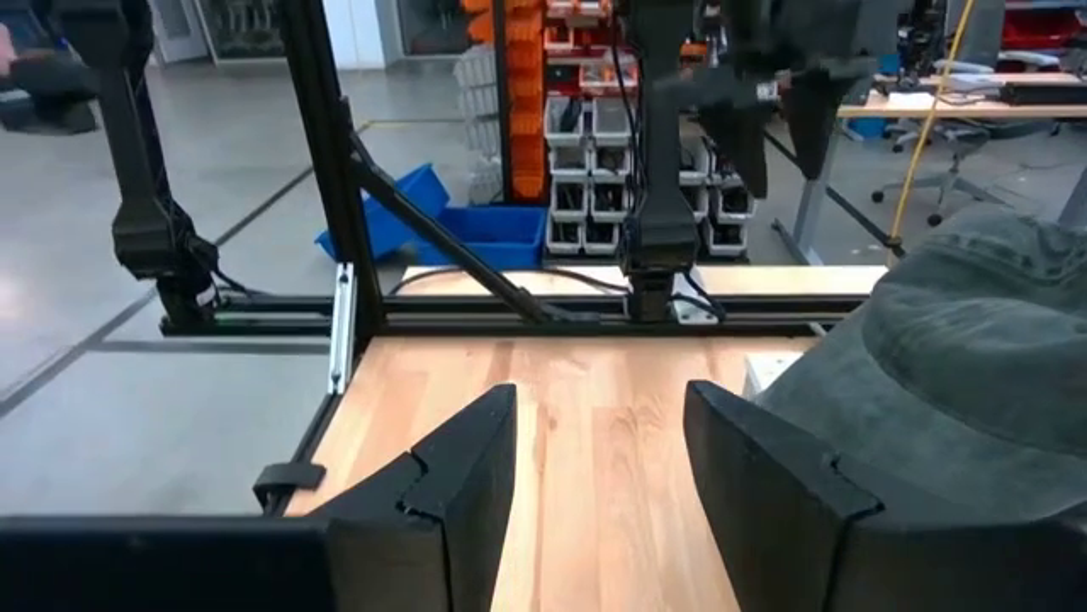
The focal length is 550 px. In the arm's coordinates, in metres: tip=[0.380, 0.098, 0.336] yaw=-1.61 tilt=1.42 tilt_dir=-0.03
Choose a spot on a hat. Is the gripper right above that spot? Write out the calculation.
Hat: at (938, 388)
Spot straight below the gripper: below the image
Offset right in the image ~ 0.173 m
Offset up in the image ~ 0.124 m
Image right, in the arm's axes = (cos(yaw), sin(yaw)) = (cos(-1.61), sin(-1.61)) = (-0.039, -0.999)
Image up, in the arm's axes = (-sin(yaw), cos(yaw)) = (0.999, -0.039)
Move = offset right * image right + offset up * image up = 0.173 * (-0.039, -0.999) + 0.124 * (0.999, -0.039) = (0.117, -0.178) m
Goal = tip + move = (0.380, 0.098) + (0.117, -0.178) = (0.497, -0.080) m
Length of the move = sqrt(0.117**2 + (-0.178)**2) = 0.213 m
Lined up (within 0.02 m)? 0.213 >= 0.02, so no
